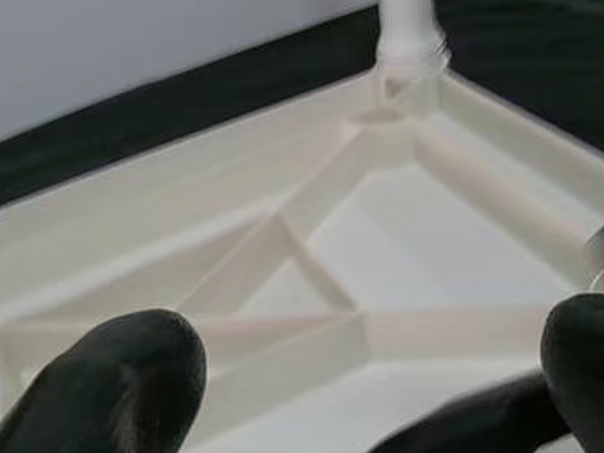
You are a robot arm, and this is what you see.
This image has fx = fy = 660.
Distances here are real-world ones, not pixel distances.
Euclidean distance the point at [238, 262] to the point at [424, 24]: 0.19 metres
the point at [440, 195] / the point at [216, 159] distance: 0.13 metres
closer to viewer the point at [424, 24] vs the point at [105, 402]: the point at [105, 402]
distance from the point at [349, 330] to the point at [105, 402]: 0.19 metres
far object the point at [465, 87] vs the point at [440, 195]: the point at [465, 87]
